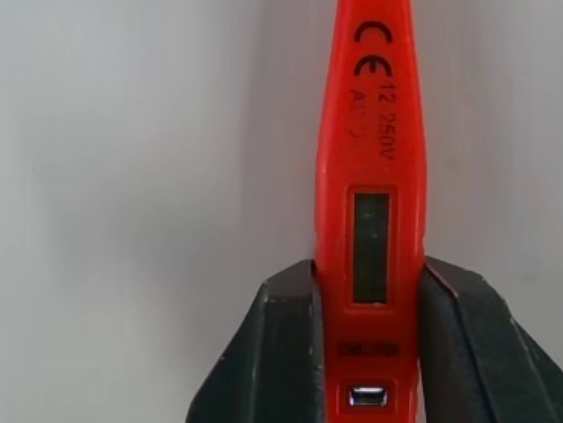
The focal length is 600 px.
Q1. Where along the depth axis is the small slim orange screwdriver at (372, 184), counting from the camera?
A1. 8.5 cm

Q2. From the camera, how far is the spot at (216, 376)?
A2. 6.9 cm

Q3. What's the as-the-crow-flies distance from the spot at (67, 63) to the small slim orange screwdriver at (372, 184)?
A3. 5.3 cm

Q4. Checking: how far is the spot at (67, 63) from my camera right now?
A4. 10.0 cm

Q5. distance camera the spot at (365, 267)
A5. 8.7 cm

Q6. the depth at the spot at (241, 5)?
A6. 9.6 cm

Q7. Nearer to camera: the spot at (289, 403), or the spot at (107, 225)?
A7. the spot at (289, 403)

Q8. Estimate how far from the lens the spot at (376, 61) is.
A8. 8.5 cm

